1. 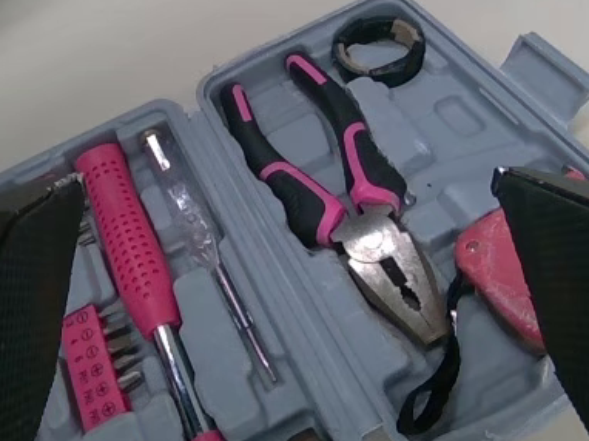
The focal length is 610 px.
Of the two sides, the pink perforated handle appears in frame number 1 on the left.
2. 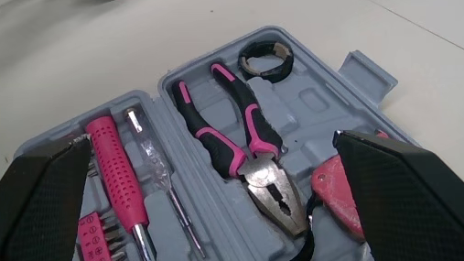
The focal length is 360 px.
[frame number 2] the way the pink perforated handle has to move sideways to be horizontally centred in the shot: right.
